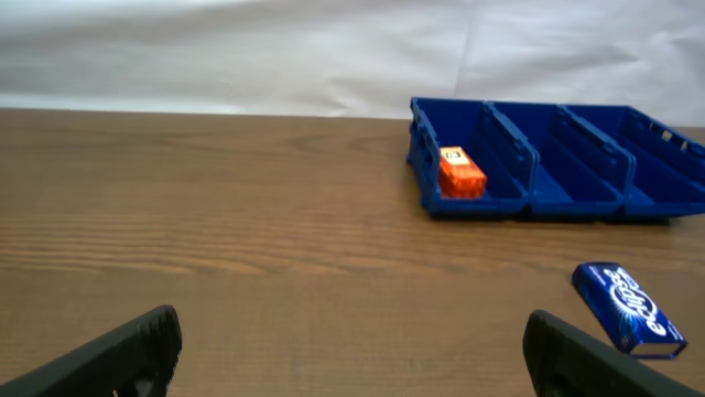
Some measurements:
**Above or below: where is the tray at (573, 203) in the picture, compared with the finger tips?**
above

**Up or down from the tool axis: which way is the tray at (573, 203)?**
down

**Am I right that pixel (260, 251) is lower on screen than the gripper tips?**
no

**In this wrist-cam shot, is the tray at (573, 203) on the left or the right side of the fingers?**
right

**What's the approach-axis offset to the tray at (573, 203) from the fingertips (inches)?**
about 10.7 inches

